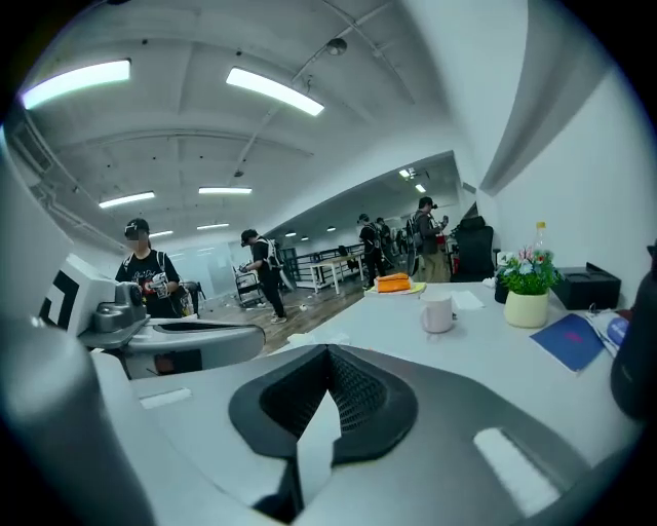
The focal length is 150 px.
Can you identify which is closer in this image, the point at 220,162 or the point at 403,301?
the point at 403,301

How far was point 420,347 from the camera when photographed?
0.985ft

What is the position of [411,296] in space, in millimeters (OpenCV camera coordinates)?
(345, 133, 596)

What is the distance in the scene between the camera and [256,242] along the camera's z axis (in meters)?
2.174

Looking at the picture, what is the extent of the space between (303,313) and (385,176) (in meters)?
2.779

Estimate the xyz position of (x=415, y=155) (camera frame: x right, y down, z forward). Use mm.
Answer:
(1308, -1643, 1877)

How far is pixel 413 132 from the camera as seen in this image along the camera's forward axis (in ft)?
5.825

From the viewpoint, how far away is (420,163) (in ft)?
6.440

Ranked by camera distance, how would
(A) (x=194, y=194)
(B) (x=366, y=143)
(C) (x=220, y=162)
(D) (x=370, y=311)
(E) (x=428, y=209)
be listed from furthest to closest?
(A) (x=194, y=194), (C) (x=220, y=162), (B) (x=366, y=143), (E) (x=428, y=209), (D) (x=370, y=311)

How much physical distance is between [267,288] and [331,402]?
2237 millimetres

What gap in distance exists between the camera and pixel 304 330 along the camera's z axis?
2008mm

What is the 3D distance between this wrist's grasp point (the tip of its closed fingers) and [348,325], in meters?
0.417

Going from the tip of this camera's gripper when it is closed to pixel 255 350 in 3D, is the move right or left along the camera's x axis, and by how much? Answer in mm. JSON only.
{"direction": "left", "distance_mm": 54}

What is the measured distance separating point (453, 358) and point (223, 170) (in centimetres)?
464.9

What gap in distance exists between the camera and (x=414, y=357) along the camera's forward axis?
275 millimetres

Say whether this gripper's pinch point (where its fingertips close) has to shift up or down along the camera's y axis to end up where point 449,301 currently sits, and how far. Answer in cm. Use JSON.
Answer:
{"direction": "down", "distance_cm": 3.8}

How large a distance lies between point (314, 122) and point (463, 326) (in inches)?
130.73

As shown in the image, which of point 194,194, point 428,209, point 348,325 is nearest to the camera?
point 348,325

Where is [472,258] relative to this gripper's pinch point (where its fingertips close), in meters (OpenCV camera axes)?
(1.707, -0.125, 1.332)

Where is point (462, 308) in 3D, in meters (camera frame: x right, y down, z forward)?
(0.425, 0.141, 0.392)

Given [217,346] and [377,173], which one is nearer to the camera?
[217,346]

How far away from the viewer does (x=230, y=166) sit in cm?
298.6

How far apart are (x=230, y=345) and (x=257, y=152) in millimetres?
3836

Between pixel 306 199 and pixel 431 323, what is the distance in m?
3.798

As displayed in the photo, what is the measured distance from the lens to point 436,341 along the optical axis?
0.993 feet

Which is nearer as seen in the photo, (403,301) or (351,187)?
(403,301)

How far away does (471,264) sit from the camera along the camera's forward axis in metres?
1.449
